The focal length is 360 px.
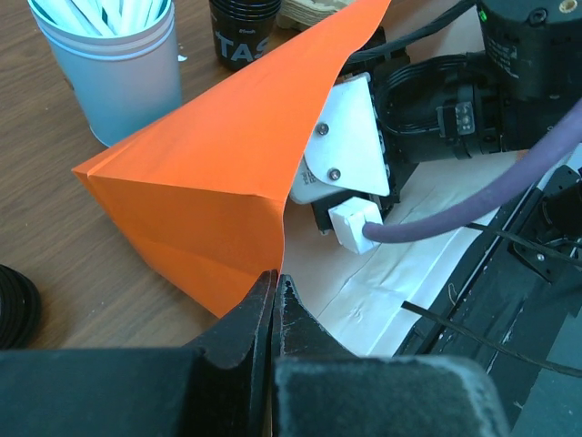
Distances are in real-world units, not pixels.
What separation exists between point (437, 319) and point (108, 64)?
0.41 m

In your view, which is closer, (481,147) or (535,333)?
(481,147)

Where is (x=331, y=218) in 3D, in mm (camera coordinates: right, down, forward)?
(15, -2, 159)

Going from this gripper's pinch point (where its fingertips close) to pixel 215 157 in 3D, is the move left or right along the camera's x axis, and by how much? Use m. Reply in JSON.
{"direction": "left", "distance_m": 0.027}

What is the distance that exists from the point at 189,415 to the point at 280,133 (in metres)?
0.11

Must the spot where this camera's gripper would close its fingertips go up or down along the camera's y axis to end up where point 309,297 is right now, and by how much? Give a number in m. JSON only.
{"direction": "down", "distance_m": 0.057}

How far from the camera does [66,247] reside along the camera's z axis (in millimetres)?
348

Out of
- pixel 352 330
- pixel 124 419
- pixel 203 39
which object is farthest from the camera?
pixel 203 39

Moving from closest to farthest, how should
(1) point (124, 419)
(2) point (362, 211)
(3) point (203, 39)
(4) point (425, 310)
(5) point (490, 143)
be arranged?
1. (1) point (124, 419)
2. (2) point (362, 211)
3. (5) point (490, 143)
4. (4) point (425, 310)
5. (3) point (203, 39)

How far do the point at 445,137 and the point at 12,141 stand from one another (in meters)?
0.43

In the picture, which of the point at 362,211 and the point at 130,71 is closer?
the point at 362,211

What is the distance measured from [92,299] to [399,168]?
30.3 centimetres

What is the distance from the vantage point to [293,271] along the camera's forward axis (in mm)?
390

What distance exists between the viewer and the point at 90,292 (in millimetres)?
337

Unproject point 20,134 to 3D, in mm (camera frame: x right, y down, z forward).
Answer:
(-302, -95, 383)

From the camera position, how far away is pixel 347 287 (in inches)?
15.53

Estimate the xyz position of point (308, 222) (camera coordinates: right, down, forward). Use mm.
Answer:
(14, 1, 413)

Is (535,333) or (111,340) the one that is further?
(535,333)

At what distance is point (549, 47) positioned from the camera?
0.390 ft

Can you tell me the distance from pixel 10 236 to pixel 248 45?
1.090ft

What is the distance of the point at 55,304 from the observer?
1.071 ft

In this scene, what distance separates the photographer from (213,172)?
5.89 inches

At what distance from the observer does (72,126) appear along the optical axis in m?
0.40

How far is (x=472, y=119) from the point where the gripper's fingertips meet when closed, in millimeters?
128

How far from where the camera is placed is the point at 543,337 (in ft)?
1.36

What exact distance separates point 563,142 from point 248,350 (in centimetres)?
9.4

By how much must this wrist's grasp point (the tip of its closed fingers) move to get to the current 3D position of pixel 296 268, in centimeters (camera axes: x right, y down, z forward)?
(0.7, 2.7, 24.3)
